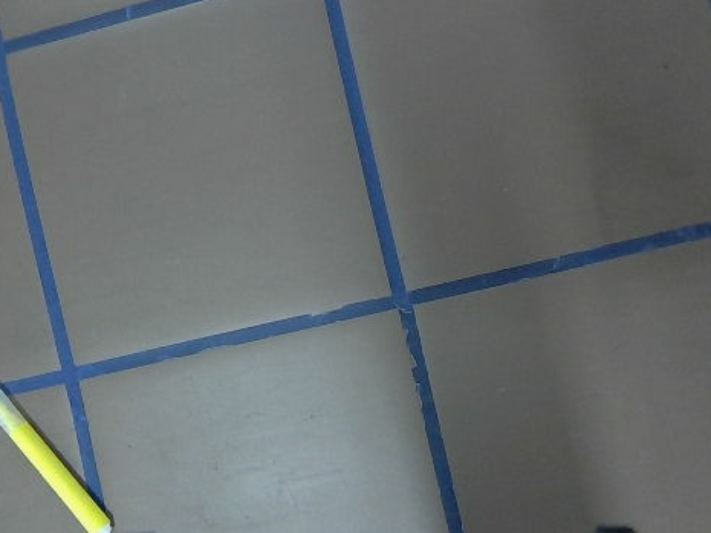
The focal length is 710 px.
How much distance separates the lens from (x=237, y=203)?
0.490 metres

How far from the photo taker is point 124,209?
49.3 centimetres

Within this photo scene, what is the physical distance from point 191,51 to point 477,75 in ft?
0.647

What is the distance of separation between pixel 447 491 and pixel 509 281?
148 mm

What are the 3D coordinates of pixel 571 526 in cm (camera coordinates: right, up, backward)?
(14.3, -17.3, -47.5)

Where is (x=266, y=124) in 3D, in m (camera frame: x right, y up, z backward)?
(-0.061, 0.098, -0.491)

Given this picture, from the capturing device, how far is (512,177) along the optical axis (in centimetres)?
48.3

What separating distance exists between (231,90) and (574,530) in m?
0.378

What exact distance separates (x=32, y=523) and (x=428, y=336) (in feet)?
1.017

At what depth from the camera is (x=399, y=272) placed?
0.484 meters

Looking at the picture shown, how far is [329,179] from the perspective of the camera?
48.8 cm

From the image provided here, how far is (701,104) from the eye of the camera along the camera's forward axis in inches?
18.92

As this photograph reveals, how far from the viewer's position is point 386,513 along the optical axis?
1.573 feet

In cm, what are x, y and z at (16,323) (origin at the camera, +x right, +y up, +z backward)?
(-24.2, -4.0, -49.2)

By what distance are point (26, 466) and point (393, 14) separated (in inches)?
16.02

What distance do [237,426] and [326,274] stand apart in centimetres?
12.3

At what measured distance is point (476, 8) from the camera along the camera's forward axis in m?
0.488

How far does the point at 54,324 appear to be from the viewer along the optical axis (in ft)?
1.613
